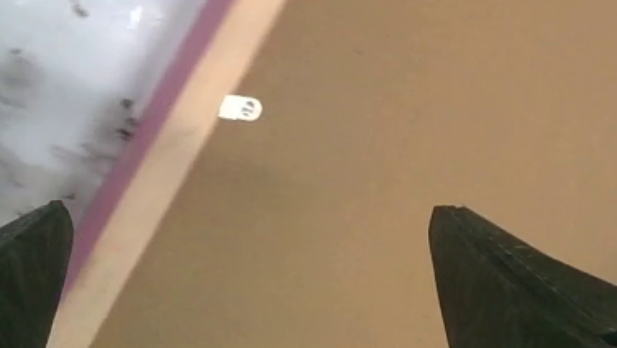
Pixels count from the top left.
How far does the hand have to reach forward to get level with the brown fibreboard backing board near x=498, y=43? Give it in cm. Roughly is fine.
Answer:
12 cm
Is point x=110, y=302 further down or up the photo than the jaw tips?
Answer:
Down
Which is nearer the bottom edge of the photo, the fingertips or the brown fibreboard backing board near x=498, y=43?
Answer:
The fingertips
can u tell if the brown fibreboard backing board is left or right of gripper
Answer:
Right
